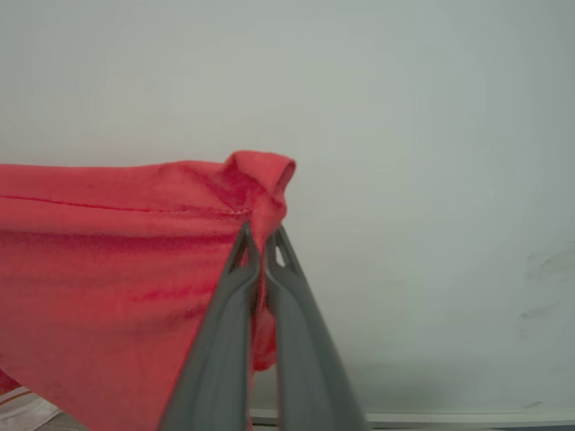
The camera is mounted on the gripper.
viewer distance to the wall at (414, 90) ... 24 cm
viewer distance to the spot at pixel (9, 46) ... 20 cm
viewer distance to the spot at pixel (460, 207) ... 30 cm
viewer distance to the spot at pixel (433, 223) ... 31 cm
